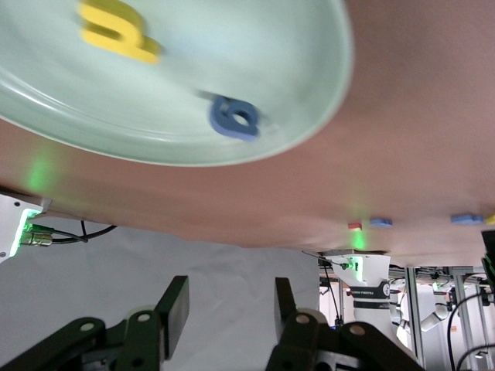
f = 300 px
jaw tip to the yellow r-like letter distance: 146 mm
